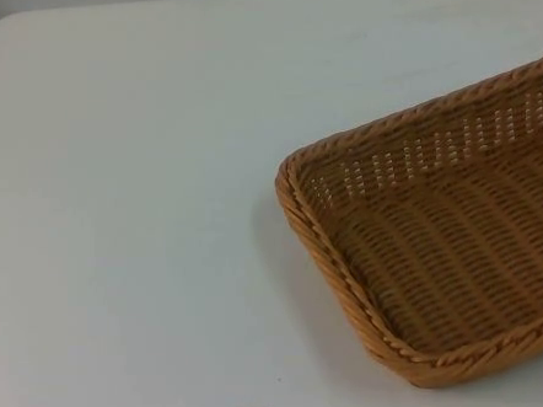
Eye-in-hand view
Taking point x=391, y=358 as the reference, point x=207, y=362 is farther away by 6 cm.
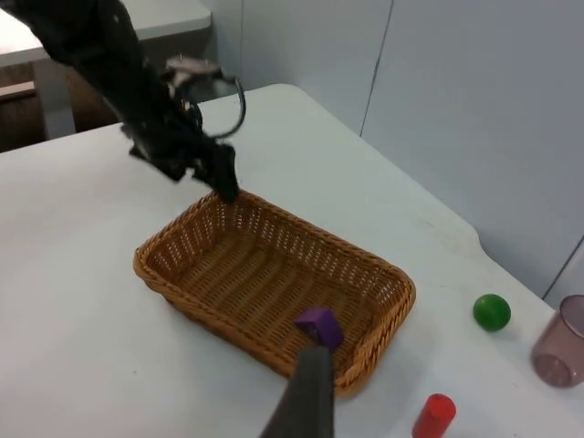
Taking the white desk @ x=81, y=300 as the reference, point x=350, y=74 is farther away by 32 cm.
